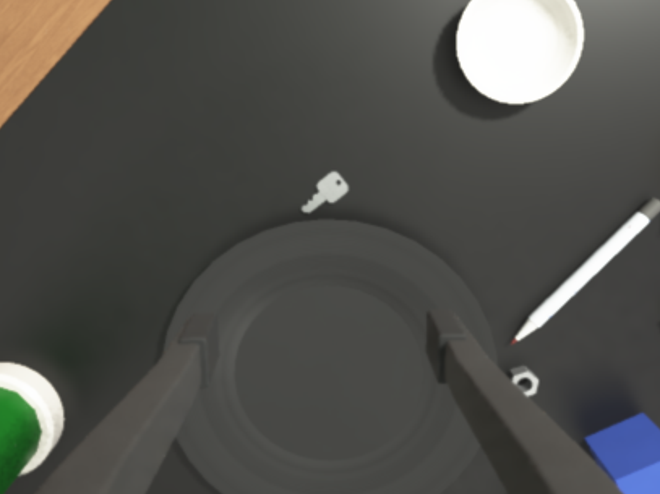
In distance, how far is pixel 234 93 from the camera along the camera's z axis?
397mm

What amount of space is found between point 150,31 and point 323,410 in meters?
0.32

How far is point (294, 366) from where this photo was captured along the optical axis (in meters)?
0.45

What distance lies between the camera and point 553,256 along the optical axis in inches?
16.97

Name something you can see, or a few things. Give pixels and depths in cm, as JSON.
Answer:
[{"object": "pen", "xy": [591, 266], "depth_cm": 42.3}, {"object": "key", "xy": [326, 191], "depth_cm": 41.4}, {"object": "nut", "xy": [521, 374], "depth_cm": 44.6}, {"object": "plate", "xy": [328, 376], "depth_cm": 45.3}, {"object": "bowl", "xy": [519, 39], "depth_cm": 38.4}]

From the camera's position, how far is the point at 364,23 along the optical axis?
38.4 centimetres

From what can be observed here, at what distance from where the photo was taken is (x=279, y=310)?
0.44 m

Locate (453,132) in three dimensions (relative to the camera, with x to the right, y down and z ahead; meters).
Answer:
(0.089, -0.084, 0.405)

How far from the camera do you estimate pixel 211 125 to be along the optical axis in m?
0.40

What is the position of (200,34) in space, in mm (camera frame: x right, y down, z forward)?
(-92, -151, 386)

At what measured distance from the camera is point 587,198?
419mm

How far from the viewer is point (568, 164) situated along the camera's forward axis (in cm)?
41.2
